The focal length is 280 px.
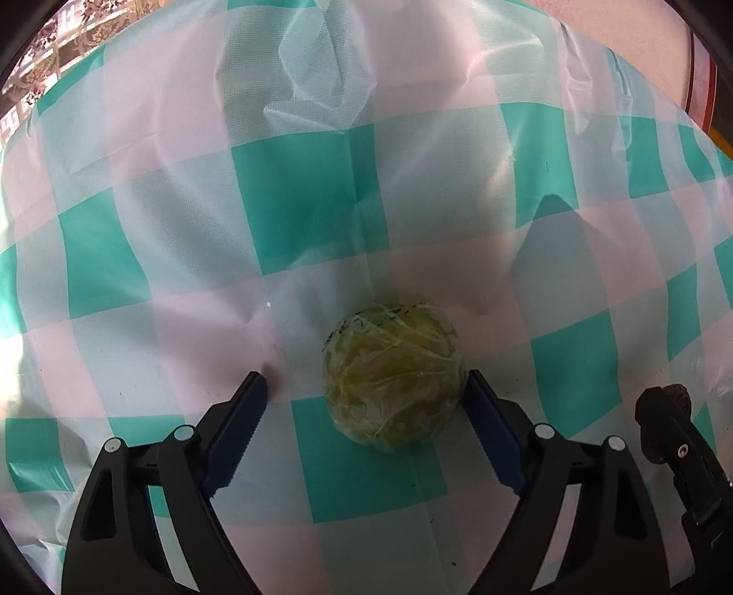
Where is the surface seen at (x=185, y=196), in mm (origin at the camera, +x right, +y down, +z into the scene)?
(-68, -40, 86)

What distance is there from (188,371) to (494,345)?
0.140 m

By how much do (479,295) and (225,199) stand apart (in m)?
0.113

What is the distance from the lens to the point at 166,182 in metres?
0.080

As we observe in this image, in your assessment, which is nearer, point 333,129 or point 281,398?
point 333,129

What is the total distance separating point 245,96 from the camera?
7.2 cm

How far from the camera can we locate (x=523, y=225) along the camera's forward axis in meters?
0.111

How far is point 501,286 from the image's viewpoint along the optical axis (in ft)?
0.390

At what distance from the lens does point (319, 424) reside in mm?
111

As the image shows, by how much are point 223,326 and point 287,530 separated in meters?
0.093

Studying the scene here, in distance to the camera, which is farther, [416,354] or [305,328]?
[305,328]

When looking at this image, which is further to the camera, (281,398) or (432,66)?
(281,398)

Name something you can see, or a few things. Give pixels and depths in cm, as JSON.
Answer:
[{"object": "checked tablecloth", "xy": [298, 206], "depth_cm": 10.2}, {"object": "round yellow-green fruit", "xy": [391, 380], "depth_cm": 8.9}]

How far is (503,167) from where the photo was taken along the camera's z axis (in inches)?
3.92

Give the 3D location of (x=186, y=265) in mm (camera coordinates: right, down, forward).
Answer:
(-74, -15, 100)

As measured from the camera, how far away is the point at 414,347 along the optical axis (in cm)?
9.1

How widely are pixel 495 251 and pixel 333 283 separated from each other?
0.072 meters

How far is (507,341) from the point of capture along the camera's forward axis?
11.9 centimetres
